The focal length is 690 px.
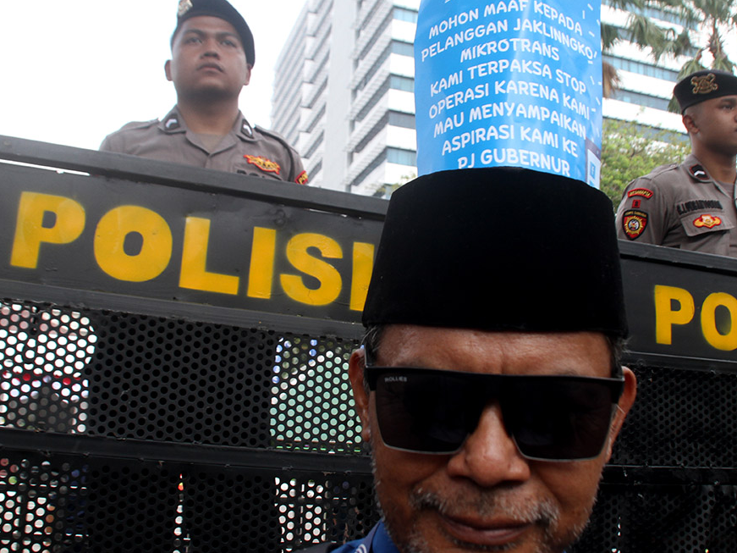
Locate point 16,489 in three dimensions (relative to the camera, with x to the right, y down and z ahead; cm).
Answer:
(-73, 44, 147)

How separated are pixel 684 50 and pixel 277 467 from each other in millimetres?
19954

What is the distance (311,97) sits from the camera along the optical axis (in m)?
78.7

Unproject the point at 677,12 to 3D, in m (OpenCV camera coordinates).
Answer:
(8.63, -7.38, 18.73)

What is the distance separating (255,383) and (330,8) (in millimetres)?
74307

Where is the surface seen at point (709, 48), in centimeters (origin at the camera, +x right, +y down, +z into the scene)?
(925, -618, 1815)

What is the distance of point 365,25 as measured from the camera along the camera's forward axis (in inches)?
2333

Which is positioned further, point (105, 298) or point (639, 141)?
point (639, 141)

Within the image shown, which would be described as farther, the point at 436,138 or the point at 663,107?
the point at 663,107

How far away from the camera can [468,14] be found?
1.98 metres

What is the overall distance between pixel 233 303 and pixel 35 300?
416 millimetres

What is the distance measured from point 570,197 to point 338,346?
0.71m

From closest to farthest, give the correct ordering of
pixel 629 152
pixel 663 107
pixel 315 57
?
pixel 629 152 < pixel 663 107 < pixel 315 57

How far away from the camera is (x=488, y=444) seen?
1.08 metres

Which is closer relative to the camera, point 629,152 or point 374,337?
point 374,337

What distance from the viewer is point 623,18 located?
5386 cm

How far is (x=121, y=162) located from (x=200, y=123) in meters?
1.37

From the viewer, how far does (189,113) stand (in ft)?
9.50

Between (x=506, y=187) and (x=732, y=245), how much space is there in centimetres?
261

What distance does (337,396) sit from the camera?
170 centimetres

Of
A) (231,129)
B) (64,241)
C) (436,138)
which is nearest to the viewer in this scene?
(64,241)

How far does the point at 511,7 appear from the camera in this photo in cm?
192

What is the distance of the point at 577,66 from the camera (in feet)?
6.51
